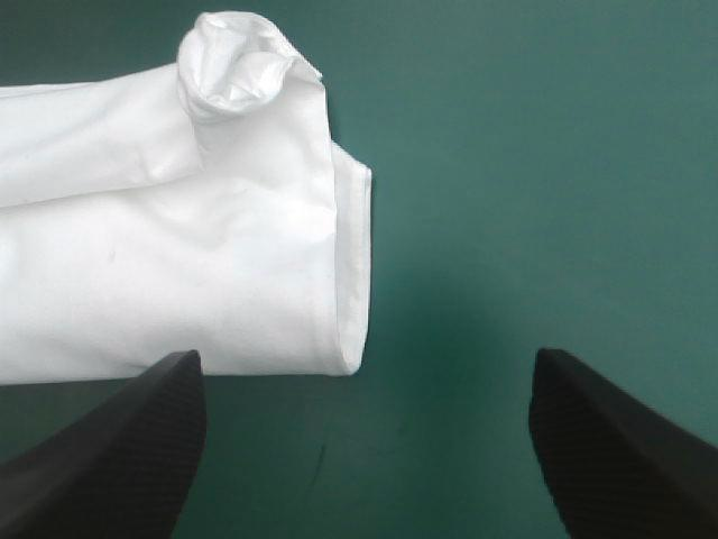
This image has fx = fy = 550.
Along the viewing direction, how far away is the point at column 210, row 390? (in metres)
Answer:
The camera is 0.26 m from the point at column 210, row 390.
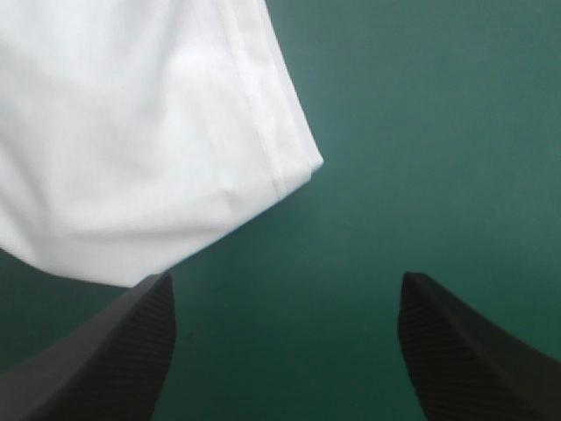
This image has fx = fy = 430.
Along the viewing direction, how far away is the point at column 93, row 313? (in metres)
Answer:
The camera is 0.24 m from the point at column 93, row 313.
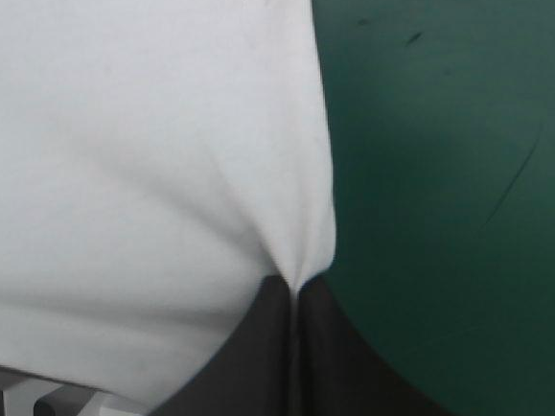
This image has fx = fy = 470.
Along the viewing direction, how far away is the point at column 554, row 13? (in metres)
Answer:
The camera is 0.16 m from the point at column 554, row 13.
